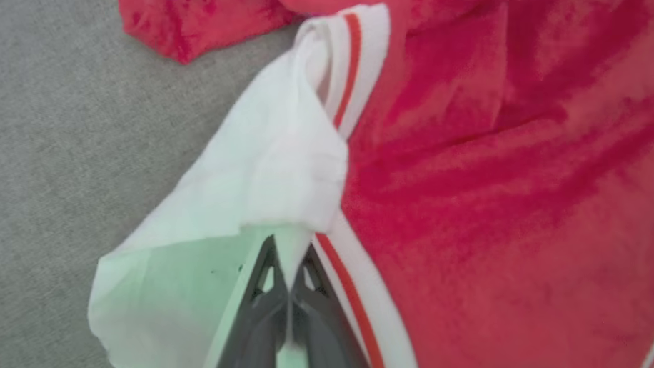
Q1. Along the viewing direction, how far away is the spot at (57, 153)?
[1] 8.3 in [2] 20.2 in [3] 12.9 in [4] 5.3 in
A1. 4

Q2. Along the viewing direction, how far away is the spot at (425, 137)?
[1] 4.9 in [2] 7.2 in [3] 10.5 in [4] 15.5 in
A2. 1

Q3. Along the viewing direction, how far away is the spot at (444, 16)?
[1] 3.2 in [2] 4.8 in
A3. 2

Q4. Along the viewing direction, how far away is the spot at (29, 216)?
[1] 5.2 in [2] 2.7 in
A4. 1

